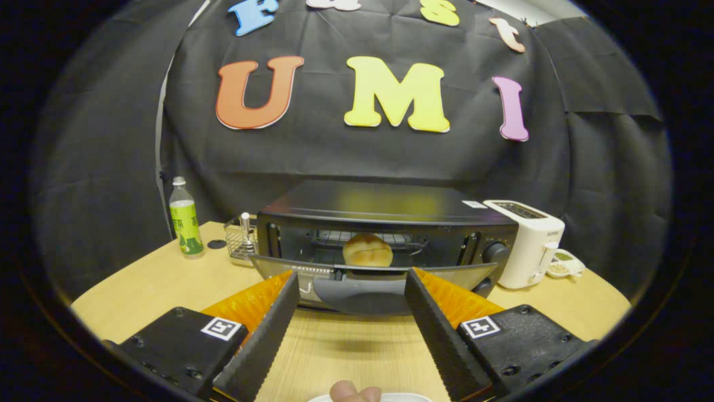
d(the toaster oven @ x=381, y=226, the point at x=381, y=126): 49.1cm
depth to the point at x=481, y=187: 65.6cm
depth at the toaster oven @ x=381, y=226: 22.6cm
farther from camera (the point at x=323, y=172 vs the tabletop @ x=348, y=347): The point at x=323, y=172
